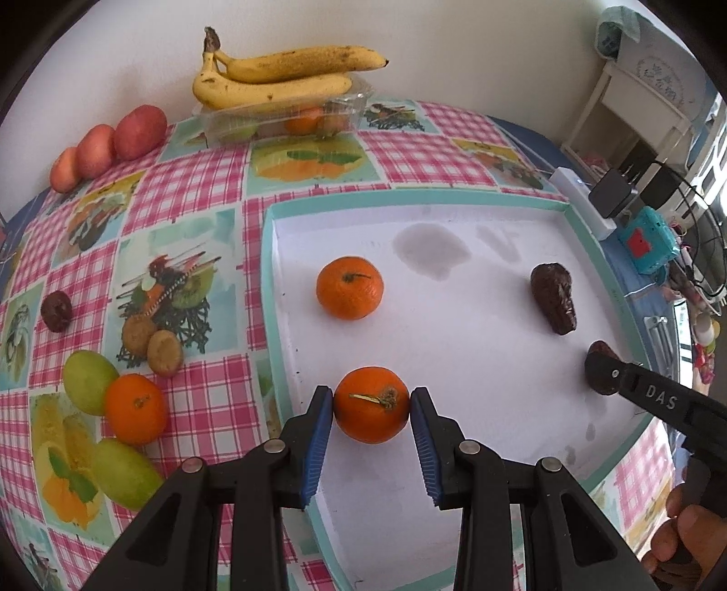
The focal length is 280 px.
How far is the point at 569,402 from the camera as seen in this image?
16.3 cm

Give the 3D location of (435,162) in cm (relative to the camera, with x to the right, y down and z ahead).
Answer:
(6.9, -16.1, 24.8)

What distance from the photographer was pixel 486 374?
16.3cm

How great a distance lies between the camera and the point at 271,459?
6.7 cm

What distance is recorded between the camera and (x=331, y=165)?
225mm

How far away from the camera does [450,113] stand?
0.34 m

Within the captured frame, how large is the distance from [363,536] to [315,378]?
0.09 metres

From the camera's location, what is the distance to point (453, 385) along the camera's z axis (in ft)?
0.52

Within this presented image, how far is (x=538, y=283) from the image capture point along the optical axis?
17.8 centimetres

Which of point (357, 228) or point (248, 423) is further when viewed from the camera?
point (357, 228)

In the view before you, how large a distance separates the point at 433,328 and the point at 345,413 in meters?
0.09

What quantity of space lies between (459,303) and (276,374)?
0.410ft

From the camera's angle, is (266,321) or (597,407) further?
(597,407)

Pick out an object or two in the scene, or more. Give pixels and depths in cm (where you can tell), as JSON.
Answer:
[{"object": "loose mandarin", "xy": [135, 407], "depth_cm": 9.8}, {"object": "clear punnet", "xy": [281, 120]}, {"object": "worktop", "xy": [191, 235], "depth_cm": 17.8}, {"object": "white tray", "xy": [455, 200], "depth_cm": 19.8}]

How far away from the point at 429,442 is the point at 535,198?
0.810 feet

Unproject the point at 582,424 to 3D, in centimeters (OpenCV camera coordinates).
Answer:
(16.4, 8.0, 15.7)

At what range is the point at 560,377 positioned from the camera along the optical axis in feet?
0.56

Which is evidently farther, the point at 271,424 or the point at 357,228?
the point at 357,228
